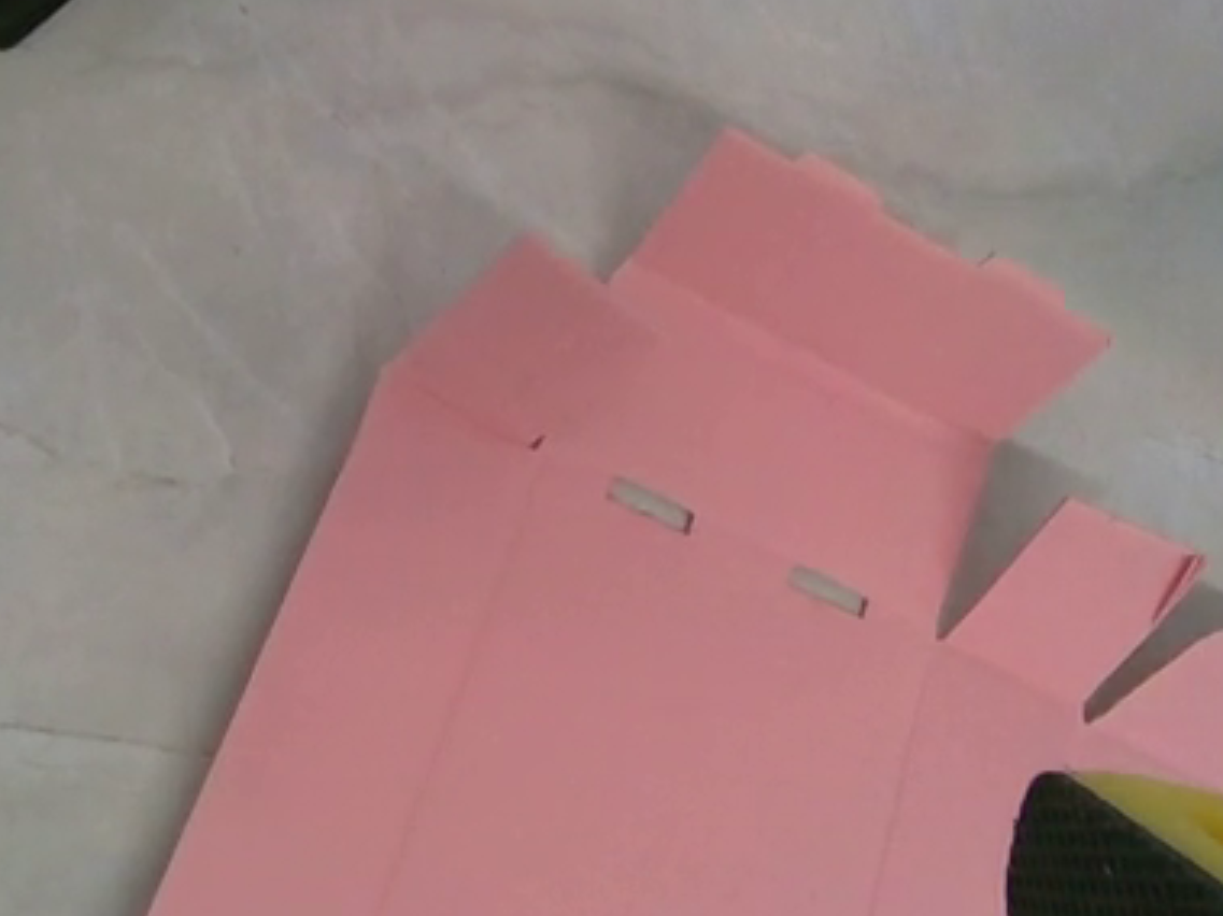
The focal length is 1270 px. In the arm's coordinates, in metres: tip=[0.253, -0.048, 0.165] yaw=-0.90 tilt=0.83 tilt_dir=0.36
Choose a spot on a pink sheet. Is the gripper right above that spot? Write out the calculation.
Pink sheet: at (708, 717)
Spot straight below the gripper: (172, 820)
Offset right in the picture ≈ 0.108 m
Offset up in the picture ≈ 0.019 m
Picture right, in the arm's axes = (cos(yaw), sin(yaw)) = (cos(-0.90), sin(-0.90)) = (0.622, -0.783)
Picture up, in the arm's axes = (-sin(yaw), cos(yaw)) = (0.783, 0.622)
Move = offset right · picture right + offset up · picture up = 0.108 · (0.622, -0.783) + 0.019 · (0.783, 0.622) = (0.082, -0.073) m
Target = tip + move = (0.253, -0.048) + (0.082, -0.073) = (0.335, -0.121) m
Distance to move = √(0.082² + (-0.073)²) = 0.110 m
Lined up (within 0.02 m)? 0.110 ≥ 0.02, so no
